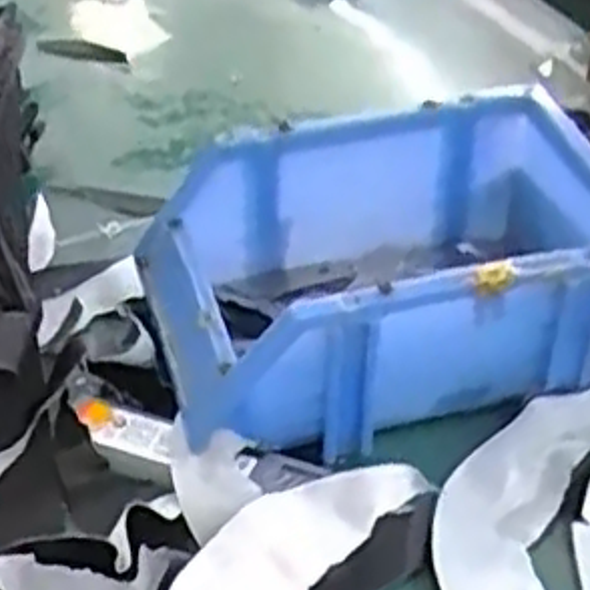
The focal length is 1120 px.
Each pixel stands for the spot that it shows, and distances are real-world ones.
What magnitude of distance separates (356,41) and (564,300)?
410 mm

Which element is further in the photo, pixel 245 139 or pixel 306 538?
pixel 245 139

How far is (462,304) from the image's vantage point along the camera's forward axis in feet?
1.323

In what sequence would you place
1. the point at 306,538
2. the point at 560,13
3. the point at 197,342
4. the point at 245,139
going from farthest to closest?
the point at 560,13 → the point at 245,139 → the point at 197,342 → the point at 306,538

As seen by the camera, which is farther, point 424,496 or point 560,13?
point 560,13

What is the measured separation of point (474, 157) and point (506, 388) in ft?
0.369

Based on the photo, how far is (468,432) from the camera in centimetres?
44.1

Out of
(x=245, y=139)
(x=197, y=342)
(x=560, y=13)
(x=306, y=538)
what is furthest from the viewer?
(x=560, y=13)

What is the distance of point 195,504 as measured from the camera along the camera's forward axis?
406 mm

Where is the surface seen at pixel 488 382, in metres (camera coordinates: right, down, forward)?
(0.075, 0.034, 0.445)

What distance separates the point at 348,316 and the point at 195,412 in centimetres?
7.0

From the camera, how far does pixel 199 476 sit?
0.408 m

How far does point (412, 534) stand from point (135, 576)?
4.05 inches

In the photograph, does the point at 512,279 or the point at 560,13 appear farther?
the point at 560,13

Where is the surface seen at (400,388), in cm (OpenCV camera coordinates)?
(3.9, 3.5, 42.5)

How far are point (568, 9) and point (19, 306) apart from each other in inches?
22.29

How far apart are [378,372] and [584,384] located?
0.089 m

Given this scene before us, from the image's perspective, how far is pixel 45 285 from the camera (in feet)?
1.688

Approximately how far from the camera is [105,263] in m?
0.529

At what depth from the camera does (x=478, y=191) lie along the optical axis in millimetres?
518

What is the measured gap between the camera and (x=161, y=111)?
2.101ft

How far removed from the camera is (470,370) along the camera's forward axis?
0.435 metres

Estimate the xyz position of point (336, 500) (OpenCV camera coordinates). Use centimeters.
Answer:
(1.5, 7.2, 39.4)
